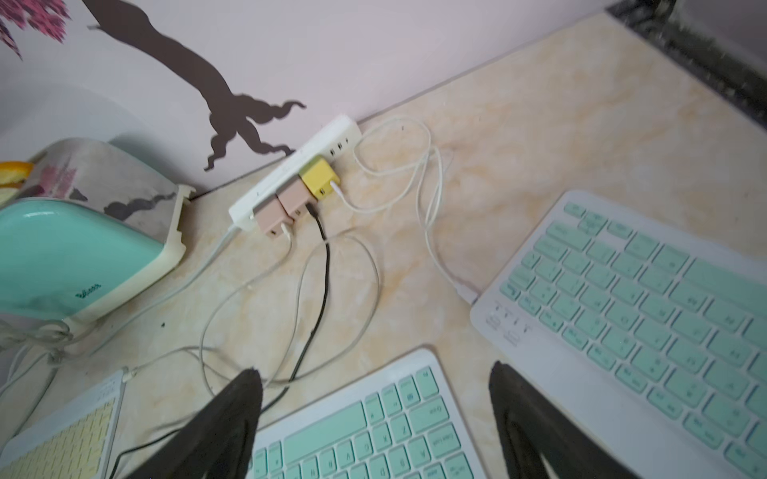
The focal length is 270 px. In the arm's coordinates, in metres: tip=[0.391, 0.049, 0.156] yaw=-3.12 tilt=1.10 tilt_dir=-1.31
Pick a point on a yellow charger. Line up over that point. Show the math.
Yellow charger: at (318, 178)
Spot straight below the gripper: (457, 403)
Gap right in the image ~ -0.148 m
Gap up in the image ~ 0.258 m
Image right, in the arm's axes = (cos(yaw), sin(yaw)) = (cos(-3.12), sin(-3.12)) = (-1.000, -0.022)
Image up, in the arm's axes = (-sin(yaw), cos(yaw)) = (0.022, -1.000)
Move = gap right * image right + gap up * image up = -0.148 * (-1.000, -0.022) + 0.258 * (0.022, -1.000) = (0.154, -0.255) m
New position = tip + move = (0.391, 0.049) + (0.154, -0.255) = (0.545, -0.206) m
Distance to move = sqrt(0.154**2 + (-0.255)**2) = 0.298 m
Already lined up (within 0.02 m)? 0.298 >= 0.02, so no
